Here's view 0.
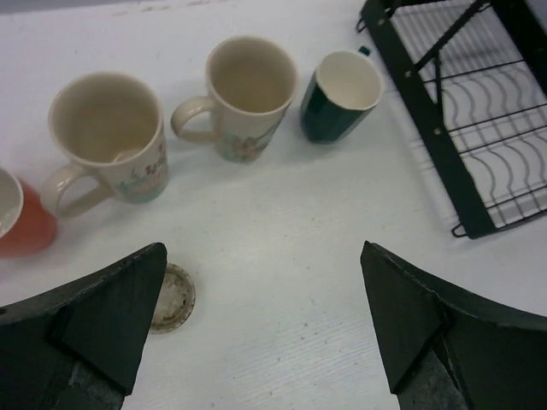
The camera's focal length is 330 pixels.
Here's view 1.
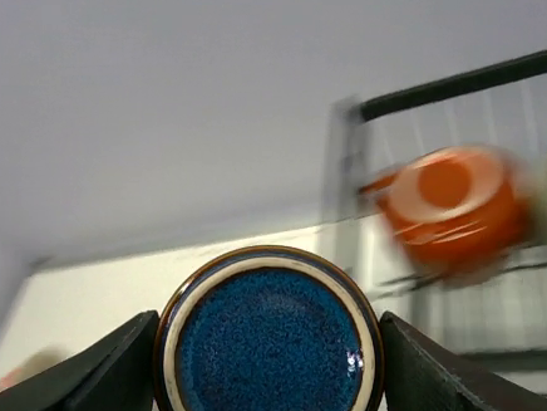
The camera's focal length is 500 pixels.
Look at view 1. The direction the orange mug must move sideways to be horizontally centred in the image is left.
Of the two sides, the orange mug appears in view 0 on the left.
